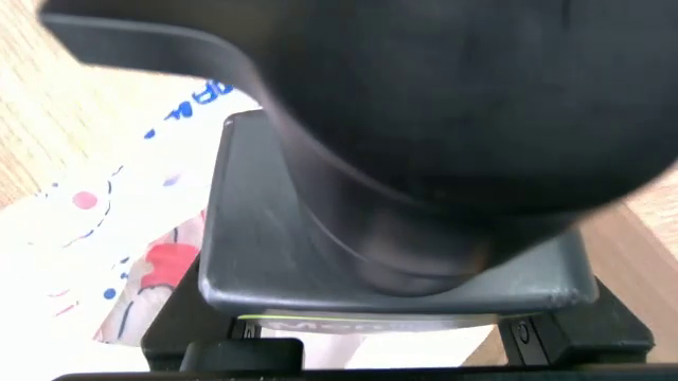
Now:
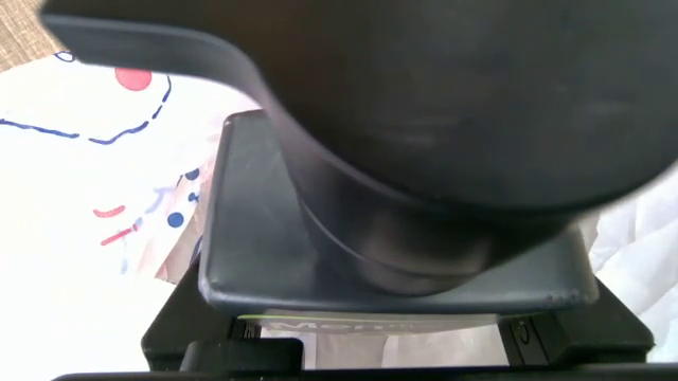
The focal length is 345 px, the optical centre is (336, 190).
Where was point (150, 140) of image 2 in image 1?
[95, 240]
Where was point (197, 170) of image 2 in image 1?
[130, 257]
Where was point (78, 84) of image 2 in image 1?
[49, 214]
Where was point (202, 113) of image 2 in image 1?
[134, 217]
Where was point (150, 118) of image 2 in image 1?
[96, 226]
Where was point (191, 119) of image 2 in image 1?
[125, 222]
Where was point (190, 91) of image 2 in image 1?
[125, 205]
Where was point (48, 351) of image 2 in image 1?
out of view
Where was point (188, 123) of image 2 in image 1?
[123, 225]
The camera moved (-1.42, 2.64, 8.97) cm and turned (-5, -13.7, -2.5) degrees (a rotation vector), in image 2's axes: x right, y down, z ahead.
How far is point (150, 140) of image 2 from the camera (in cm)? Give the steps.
Match in image 1: (95, 240)
Lens distortion: small
Without the rotation = (95, 240) rotated by (5, 13.7, 2.5) degrees = (202, 198)
Disparity in y = 198 - 140 = 58 px
Pixels from centre = 198 - 190 = 8 px
Depth = (focal length × move down - pixels from centre × move ahead) / disparity = (345 × 2.64 - 8 × 8.97) / 58 = (910.8 - 71.76) / 58 = 839.04 / 58 = 14.5 cm
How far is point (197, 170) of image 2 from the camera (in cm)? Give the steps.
Match in image 1: (130, 257)
Lens distortion: small
Without the rotation = (130, 257) rotated by (5, 13.7, 2.5) degrees = (229, 215)
Disparity in y = 215 - 170 = 45 px
Pixels from centre = 215 - 190 = 25 px
Depth = (focal length × move down - pixels from centre × move ahead) / disparity = (345 × 2.64 - 25 × 8.97) / 45 = (910.8 - 224.25) / 45 = 686.55 / 45 = 15.3 cm
